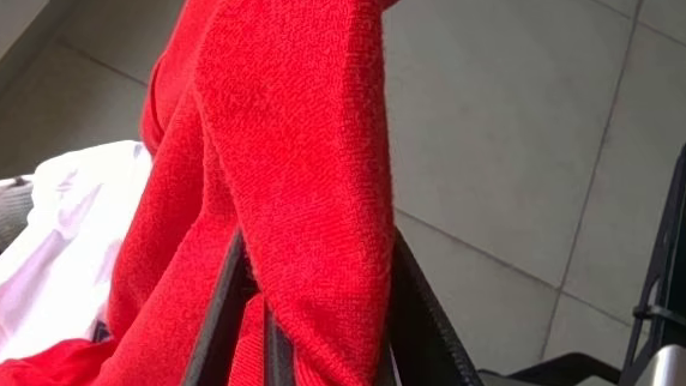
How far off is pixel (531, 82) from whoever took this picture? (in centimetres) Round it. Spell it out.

one hundred thirty-seven centimetres

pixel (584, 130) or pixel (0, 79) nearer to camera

pixel (0, 79)

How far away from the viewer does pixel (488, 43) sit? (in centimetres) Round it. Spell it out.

one hundred thirty-eight centimetres

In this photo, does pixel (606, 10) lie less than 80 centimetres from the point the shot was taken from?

no

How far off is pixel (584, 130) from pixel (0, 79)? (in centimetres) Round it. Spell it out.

ninety-two centimetres

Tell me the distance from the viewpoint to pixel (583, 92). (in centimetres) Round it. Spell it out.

one hundred thirty-nine centimetres

